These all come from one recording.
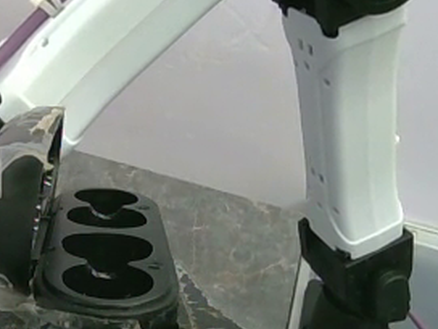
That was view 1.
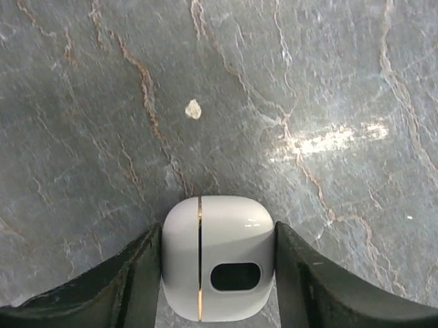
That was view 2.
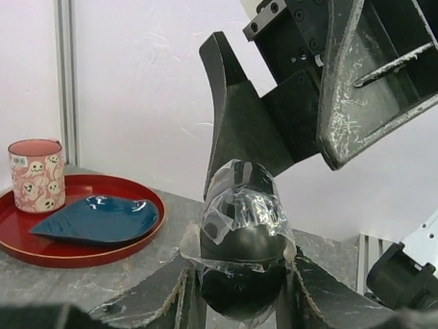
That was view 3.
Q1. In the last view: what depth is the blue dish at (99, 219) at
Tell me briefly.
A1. It's about 688 mm away.

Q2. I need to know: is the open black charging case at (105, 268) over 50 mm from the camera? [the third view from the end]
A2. Yep

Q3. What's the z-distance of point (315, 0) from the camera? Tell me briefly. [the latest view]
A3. Approximately 200 mm.

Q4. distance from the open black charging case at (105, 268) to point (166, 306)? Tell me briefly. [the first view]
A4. Looks like 17 mm.

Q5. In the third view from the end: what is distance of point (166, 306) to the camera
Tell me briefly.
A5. Depth: 110 mm.

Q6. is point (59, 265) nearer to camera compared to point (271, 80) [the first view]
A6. Yep

